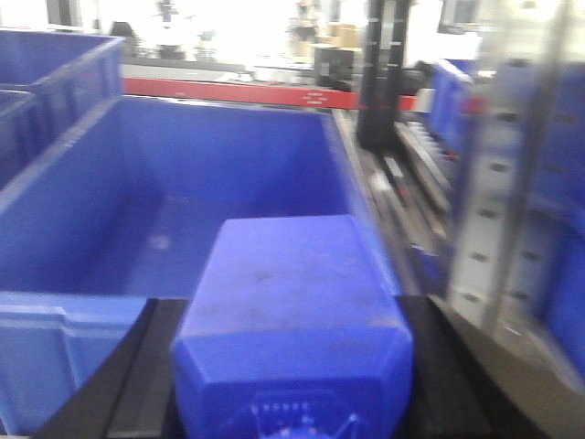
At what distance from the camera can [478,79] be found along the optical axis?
42.9 cm

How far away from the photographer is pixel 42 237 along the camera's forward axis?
49.0 cm

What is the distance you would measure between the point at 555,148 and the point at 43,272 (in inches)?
21.06

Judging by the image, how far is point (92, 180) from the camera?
2.022 feet

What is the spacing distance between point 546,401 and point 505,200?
0.421 meters

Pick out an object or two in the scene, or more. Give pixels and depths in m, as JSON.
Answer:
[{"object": "blue bin", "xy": [56, 319], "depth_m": 0.322}]

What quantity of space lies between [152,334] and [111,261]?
22.64 inches

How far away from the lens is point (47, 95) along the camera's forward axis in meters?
0.760

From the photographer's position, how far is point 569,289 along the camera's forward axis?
18.57 inches

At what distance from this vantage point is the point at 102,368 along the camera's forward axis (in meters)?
0.087

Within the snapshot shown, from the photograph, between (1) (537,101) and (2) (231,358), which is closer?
(2) (231,358)

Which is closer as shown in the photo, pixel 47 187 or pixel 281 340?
pixel 281 340

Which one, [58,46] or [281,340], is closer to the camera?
[281,340]

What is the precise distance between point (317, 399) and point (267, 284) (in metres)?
0.026

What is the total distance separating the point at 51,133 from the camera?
773mm

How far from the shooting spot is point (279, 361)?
0.227 ft

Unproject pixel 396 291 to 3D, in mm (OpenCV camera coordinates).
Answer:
(98, 81, 426)

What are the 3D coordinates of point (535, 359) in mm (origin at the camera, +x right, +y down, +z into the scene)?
(254, 161, 477)
